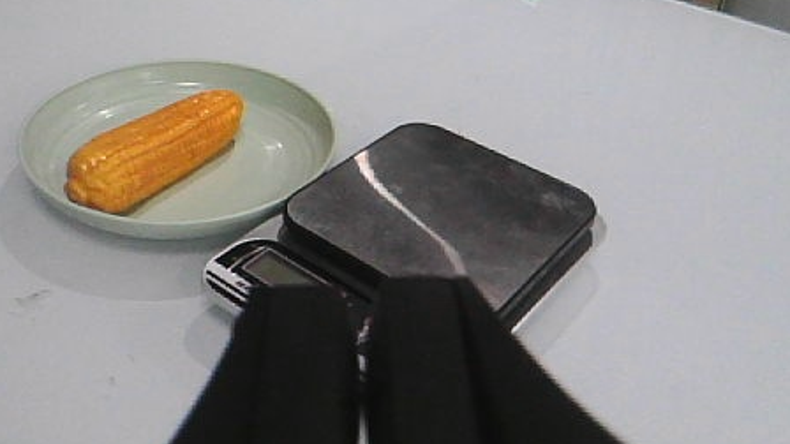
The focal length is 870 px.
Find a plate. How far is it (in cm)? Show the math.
Pixel: (284, 138)
Opposite edges: (20, 150), (330, 150)
Span in pixels = 330 - 20 = 310 px
Physical span ~ 19.1 cm
Depth = focal length * physical span / span in pixels = 870 * 19.1 / 310 = 53.6 cm
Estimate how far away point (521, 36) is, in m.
0.792
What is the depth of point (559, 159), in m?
0.611
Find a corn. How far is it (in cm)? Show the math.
Pixel: (136, 159)
Opposite edges: (137, 118), (174, 180)
Span in pixels = sqrt((174 - 137)**2 + (180 - 118)**2) = 72 px
Physical span ~ 4.4 cm
Depth = focal length * physical span / span in pixels = 870 * 4.4 / 72 = 53.2 cm
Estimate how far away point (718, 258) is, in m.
0.527
